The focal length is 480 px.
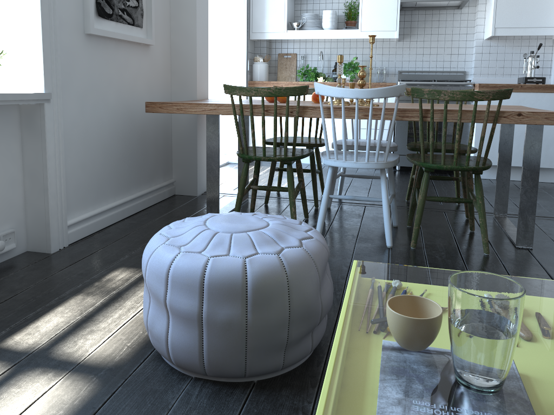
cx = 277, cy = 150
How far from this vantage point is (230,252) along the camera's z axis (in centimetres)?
133

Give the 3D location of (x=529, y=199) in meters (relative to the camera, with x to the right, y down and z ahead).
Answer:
(1.30, 0.25, 2.45)

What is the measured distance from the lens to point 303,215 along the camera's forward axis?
10.0ft

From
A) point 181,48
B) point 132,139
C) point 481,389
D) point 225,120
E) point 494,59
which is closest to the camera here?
point 481,389

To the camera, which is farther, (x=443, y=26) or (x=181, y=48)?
(x=443, y=26)

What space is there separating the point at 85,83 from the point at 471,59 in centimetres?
403

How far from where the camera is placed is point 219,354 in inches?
49.7

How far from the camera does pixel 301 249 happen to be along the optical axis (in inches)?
53.9

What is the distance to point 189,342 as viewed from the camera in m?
1.28

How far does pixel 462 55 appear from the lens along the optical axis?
5063mm

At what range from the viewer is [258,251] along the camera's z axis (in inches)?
52.4

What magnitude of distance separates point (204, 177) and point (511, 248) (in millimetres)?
2149

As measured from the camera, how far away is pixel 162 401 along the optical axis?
4.04 feet

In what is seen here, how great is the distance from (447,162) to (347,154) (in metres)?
0.54

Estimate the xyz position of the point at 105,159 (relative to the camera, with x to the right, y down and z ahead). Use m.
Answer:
(-0.98, 0.05, 2.73)

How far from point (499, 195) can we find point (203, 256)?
2384 mm

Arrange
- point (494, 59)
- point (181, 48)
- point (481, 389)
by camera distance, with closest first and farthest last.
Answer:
point (481, 389), point (181, 48), point (494, 59)

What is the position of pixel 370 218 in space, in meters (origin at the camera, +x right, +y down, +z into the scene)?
(0.59, 0.43, 3.01)

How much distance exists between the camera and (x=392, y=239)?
8.54 feet

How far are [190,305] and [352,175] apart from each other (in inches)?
88.6

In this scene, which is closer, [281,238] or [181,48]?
[281,238]

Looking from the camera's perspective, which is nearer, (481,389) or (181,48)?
(481,389)

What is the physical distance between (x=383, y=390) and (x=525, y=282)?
4465 mm
